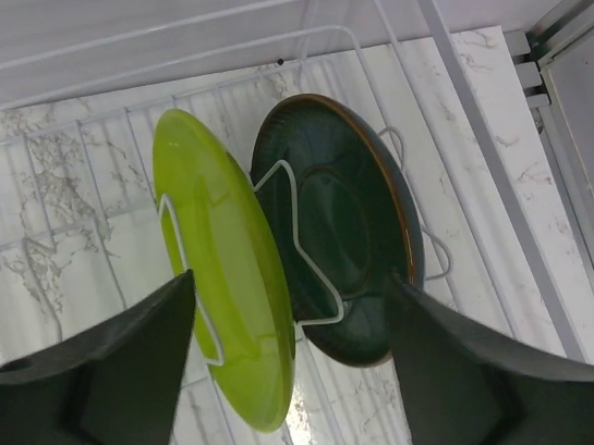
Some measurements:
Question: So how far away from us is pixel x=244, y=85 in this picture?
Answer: Depth: 302 mm.

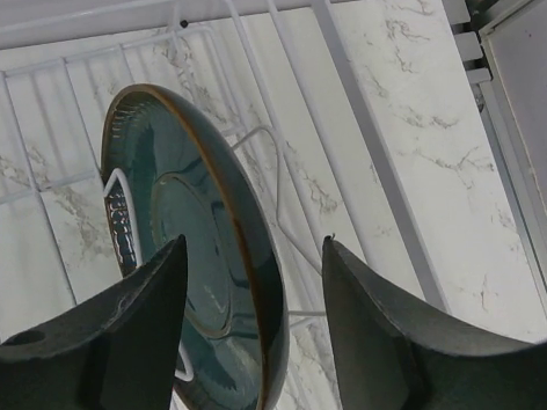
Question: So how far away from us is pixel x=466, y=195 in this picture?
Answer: Depth: 305 mm.

